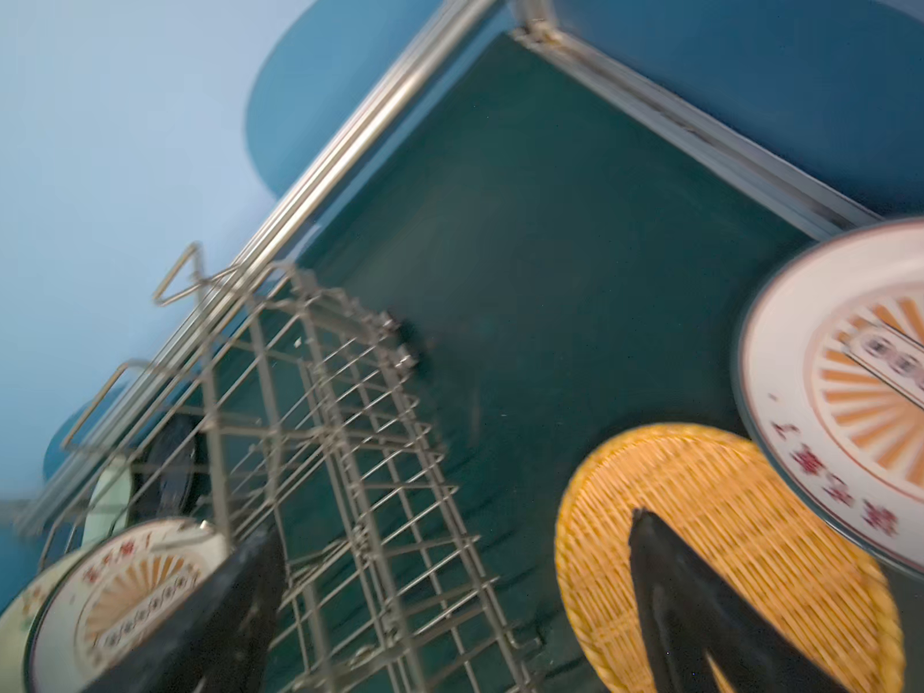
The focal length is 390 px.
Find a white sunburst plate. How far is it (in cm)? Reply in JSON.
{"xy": [868, 340], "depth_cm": 24.2}
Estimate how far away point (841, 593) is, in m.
0.21
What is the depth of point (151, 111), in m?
0.44
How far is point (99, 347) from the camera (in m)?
0.60
